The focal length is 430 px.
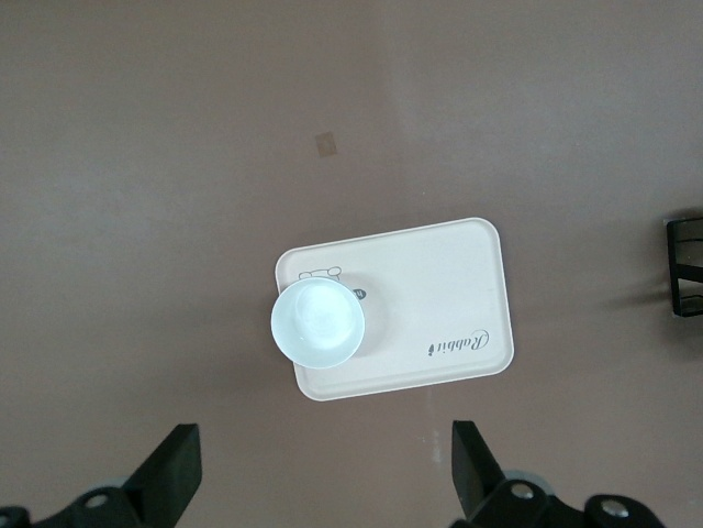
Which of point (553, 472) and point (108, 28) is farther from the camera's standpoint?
point (553, 472)

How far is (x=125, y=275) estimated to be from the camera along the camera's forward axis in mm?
599

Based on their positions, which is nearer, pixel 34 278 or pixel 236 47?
pixel 236 47

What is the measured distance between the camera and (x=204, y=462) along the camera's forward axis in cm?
63.1

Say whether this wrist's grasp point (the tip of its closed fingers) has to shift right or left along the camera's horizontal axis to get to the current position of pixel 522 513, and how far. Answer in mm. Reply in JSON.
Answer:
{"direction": "right", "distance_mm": 48}

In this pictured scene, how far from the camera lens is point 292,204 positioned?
57.8cm

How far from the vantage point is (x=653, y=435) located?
1.973 feet

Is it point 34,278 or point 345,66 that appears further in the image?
point 34,278

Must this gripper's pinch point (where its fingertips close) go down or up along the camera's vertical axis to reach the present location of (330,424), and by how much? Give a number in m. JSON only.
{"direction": "down", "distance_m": 0.163}

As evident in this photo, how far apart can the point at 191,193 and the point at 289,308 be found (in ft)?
0.682

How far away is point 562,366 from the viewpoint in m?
0.594

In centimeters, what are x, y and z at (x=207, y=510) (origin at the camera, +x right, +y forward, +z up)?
(-22.5, 64.1, -36.8)

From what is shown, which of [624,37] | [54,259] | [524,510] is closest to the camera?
[524,510]

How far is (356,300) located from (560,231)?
0.291 meters

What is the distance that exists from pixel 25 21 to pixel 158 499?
700mm

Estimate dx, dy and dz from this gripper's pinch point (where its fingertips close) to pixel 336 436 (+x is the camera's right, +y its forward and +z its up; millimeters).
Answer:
(-16, 455, -181)

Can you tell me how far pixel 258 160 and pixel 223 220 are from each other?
0.096m

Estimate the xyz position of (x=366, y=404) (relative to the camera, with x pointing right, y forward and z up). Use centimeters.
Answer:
(1.6, 61.1, -19.4)

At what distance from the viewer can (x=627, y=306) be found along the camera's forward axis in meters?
0.580

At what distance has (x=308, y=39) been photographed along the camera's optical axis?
54.9 centimetres

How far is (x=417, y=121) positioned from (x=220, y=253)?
1.054 feet

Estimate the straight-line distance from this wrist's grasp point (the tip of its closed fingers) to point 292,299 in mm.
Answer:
407

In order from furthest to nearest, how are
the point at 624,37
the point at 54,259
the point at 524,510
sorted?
the point at 54,259, the point at 624,37, the point at 524,510

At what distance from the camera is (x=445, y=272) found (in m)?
0.581

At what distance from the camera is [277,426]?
620 millimetres

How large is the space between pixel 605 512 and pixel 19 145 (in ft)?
2.442

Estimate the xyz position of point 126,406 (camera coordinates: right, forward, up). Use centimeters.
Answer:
(-33.7, 62.5, -20.3)
